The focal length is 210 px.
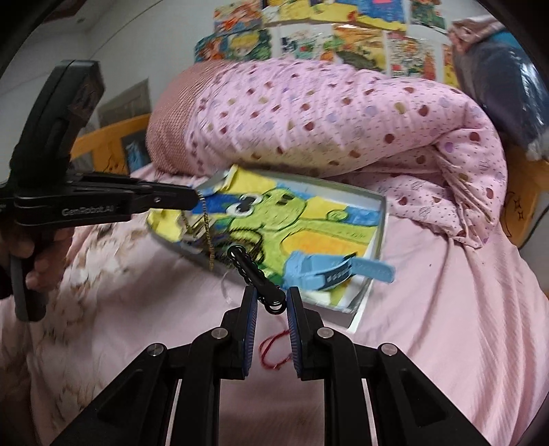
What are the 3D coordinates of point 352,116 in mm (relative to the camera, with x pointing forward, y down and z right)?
(273, -193, 128)

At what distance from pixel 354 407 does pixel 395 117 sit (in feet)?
1.134

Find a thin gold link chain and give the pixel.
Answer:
[208,237]

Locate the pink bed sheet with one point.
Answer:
(446,326)

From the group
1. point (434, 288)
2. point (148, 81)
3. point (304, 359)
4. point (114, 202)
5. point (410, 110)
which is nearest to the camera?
point (304, 359)

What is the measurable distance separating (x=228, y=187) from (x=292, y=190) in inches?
5.56

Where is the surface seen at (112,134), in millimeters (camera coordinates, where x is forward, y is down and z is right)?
(474, -338, -512)

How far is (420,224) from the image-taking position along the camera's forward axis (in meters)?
0.305

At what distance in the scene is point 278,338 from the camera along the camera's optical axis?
186 mm

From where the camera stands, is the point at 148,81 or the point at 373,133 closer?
the point at 373,133

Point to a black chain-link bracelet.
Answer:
(256, 274)

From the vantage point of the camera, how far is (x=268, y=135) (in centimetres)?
35.9

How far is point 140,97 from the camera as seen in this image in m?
1.120

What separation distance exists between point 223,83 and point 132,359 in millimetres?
581

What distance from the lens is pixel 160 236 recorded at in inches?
11.72

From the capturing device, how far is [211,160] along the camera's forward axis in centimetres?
45.8

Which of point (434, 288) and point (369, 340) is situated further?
point (434, 288)

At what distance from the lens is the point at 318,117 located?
307 mm

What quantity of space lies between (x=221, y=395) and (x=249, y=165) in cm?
41.9

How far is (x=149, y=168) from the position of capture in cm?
58.5

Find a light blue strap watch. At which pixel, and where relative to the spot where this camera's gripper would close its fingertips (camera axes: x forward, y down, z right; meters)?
(329,271), offset (0.064, -0.006, 0.055)
